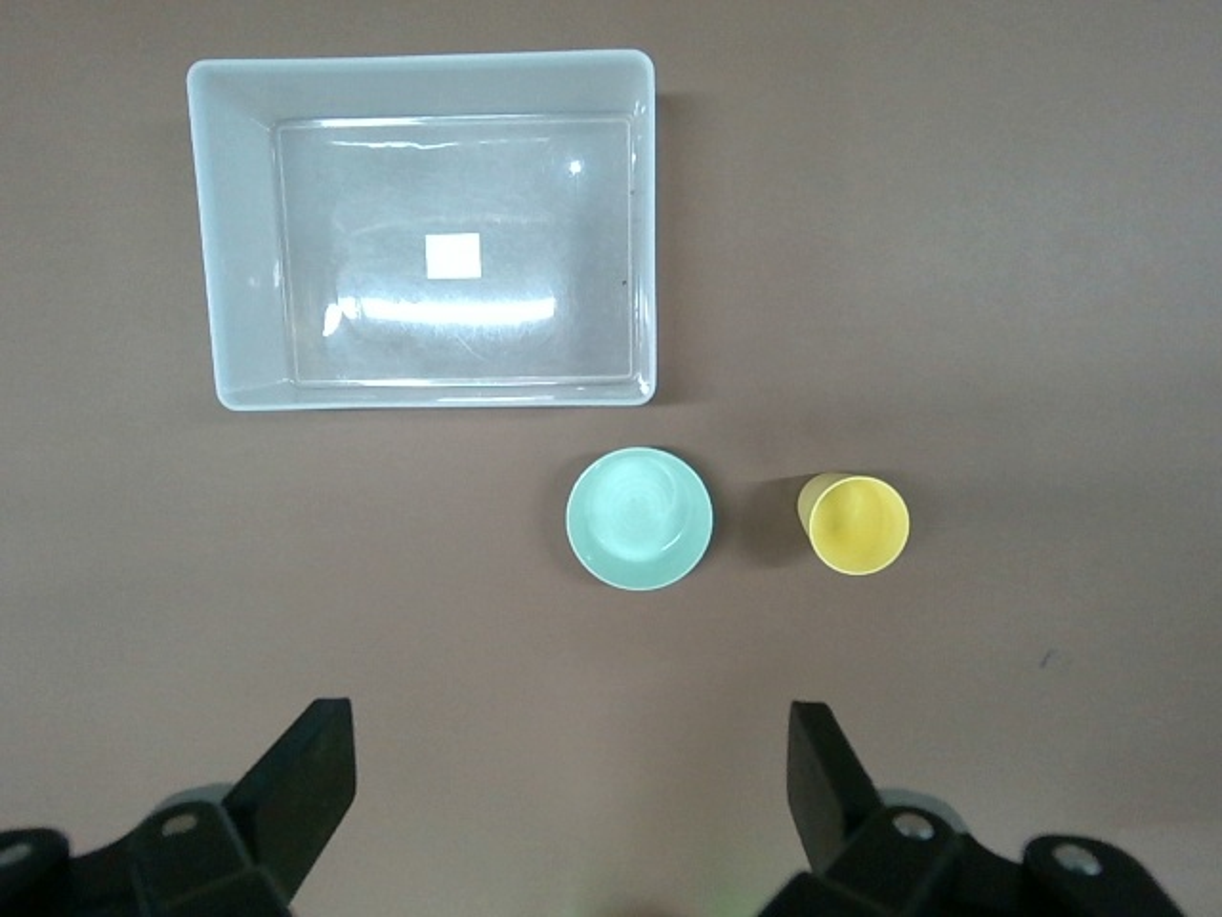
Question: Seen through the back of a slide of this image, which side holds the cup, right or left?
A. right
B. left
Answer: B

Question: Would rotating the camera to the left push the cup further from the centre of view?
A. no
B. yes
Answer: B

